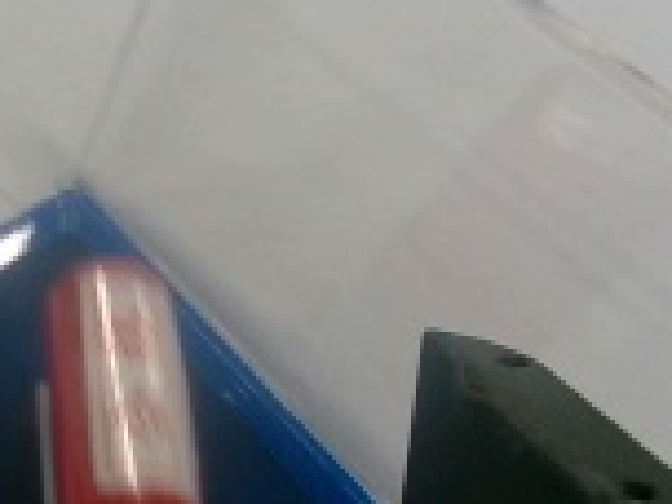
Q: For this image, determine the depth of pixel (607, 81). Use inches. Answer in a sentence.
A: The estimated depth of pixel (607, 81) from the camera is 11.2 in.
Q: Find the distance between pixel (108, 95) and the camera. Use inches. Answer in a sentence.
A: Looking through the camera, pixel (108, 95) is about 9.7 in away.
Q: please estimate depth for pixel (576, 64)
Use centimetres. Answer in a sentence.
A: From where the picture was taken, pixel (576, 64) is about 28.6 cm away.
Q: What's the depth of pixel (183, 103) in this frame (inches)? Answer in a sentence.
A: In camera coordinates, pixel (183, 103) has a depth of 9.8 in.
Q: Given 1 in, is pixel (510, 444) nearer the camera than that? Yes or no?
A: no
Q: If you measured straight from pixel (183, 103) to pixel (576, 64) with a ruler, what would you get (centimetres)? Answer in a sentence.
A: The vector from pixel (183, 103) to pixel (576, 64) has a length of 10.8 cm.
